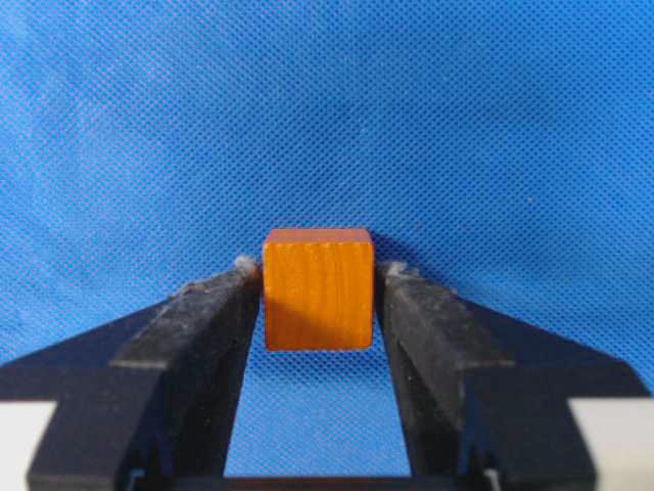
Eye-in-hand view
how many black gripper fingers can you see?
There are two black gripper fingers in view.
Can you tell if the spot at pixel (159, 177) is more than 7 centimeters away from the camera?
yes
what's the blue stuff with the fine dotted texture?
It looks like a sheet of blue woven-looking fabric.
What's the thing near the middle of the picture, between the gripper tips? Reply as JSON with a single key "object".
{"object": "orange wooden cube"}
